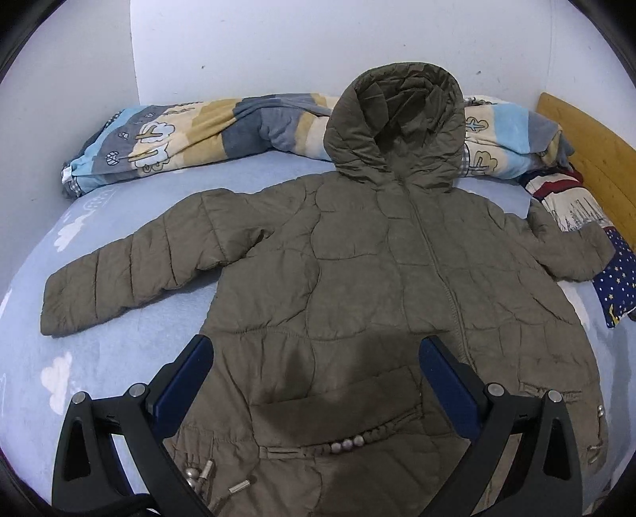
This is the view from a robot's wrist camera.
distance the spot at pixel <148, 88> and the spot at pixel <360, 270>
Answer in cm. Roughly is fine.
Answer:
122 cm.
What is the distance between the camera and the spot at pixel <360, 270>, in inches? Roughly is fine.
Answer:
10 in.
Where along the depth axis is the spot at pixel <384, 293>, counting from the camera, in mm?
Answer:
242 mm.
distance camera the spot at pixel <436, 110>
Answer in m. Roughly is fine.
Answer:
0.36 m.
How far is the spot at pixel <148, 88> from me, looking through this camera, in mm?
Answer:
681 mm.
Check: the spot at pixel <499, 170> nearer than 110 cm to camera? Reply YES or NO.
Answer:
YES.
